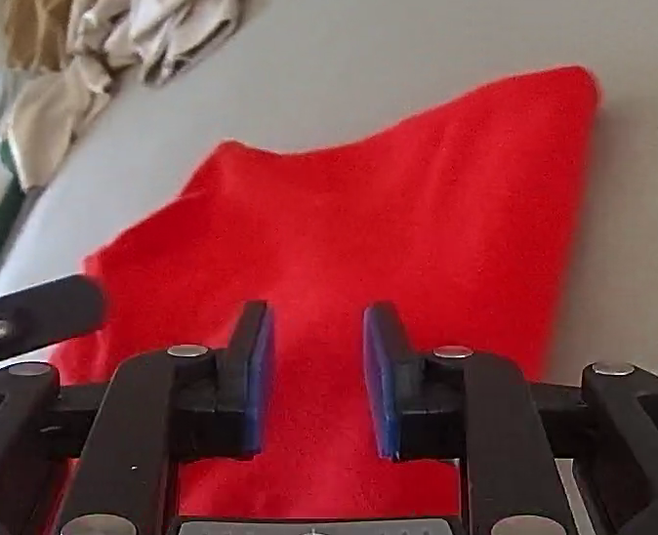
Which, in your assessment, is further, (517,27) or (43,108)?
(43,108)

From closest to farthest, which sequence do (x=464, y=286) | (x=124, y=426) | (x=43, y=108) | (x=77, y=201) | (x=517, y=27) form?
(x=124, y=426), (x=464, y=286), (x=517, y=27), (x=77, y=201), (x=43, y=108)

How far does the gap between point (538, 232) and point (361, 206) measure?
0.237ft

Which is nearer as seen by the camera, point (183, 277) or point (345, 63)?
point (183, 277)

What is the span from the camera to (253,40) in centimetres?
45.1

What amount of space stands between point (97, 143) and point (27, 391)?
1.711 ft

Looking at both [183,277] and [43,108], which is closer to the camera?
[183,277]

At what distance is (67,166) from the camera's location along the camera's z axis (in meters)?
0.59

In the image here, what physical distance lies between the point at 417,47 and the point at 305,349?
6.89 inches

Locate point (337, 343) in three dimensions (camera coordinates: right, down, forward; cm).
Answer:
(0.2, 2.1, 20.3)

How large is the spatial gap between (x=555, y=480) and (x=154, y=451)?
41 mm

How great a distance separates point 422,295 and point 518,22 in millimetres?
141

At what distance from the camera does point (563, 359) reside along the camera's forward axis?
7.70 inches

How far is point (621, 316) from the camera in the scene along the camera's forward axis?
0.19 metres

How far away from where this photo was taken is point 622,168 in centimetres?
21.3

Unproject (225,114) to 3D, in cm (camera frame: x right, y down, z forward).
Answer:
(-6.2, -9.0, 42.6)

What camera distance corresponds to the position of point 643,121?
0.21 meters

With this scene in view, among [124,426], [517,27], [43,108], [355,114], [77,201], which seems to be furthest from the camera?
[43,108]

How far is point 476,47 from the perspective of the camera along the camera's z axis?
0.959 feet

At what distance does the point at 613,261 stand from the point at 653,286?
0.055 ft

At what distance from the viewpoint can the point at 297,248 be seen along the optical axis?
26.1 cm

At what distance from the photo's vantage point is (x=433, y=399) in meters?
0.10

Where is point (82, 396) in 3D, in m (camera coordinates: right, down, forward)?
(-0.032, 0.017, 0.091)
